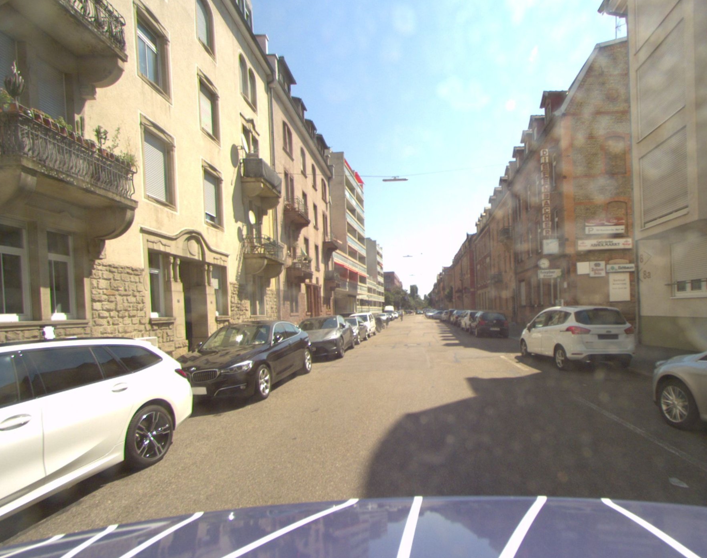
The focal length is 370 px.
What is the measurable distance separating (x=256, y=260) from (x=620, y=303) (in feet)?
61.4

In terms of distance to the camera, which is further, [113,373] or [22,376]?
[113,373]

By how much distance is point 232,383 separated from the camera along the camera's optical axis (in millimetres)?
6588

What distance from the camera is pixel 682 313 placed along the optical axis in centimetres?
923

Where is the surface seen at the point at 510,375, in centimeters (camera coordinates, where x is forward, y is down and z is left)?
(835, 237, -390)

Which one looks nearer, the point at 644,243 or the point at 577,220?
the point at 644,243

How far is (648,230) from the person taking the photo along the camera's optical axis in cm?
998

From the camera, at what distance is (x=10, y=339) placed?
8.09 metres

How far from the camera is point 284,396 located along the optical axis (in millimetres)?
7840

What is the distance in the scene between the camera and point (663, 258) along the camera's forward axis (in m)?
10.1

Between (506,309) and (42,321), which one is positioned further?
(506,309)

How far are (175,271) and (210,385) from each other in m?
7.54

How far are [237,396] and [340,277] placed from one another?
29630mm

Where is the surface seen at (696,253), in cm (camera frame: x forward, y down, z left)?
(882, -80, -965)

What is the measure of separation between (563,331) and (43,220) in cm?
1157

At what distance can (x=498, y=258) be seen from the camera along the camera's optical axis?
122 feet

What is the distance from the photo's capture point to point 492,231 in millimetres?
40194

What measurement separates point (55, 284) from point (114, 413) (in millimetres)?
7330

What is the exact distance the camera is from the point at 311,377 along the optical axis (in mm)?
10117

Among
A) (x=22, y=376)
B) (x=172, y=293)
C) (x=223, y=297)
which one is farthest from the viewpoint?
(x=223, y=297)

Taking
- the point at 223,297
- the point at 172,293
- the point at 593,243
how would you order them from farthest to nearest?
the point at 593,243, the point at 223,297, the point at 172,293

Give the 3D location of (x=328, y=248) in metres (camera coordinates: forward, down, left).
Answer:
(34.18, -2.65, 1.86)

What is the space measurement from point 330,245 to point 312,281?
6.20 m
